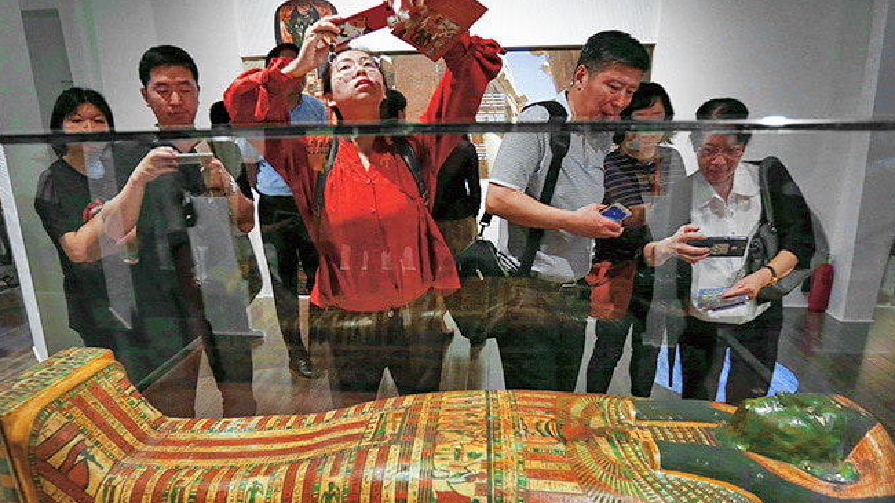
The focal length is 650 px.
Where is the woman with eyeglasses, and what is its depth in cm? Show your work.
Position in the image: (372, 203)
Edges: (338, 18), (399, 392)
Size in the image = √((399 - 338)² + (392 - 18)²) = 379 px
Real size ≈ 111.1 cm
Depth = focal length × real size / size in the image = 650 × 111.1 / 379 = 190.5 cm
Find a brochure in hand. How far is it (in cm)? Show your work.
Position in the image: (420, 22)
Edges: (340, 32), (488, 8)
Size in the image = √((488 - 340)² + (32 - 8)²) = 150 px
Real size ≈ 41.1 cm
Depth = focal length × real size / size in the image = 650 × 41.1 / 150 = 178.1 cm
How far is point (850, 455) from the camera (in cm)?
168.0
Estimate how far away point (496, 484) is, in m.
1.615
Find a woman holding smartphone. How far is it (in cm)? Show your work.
Position in the image: (623, 252)
Edges: (605, 392), (647, 83)
Size in the image = √((647 - 605)² + (392 - 83)²) = 312 px
Real size ≈ 88.1 cm
Depth = focal length × real size / size in the image = 650 × 88.1 / 312 = 183.5 cm
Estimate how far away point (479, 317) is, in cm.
200.3
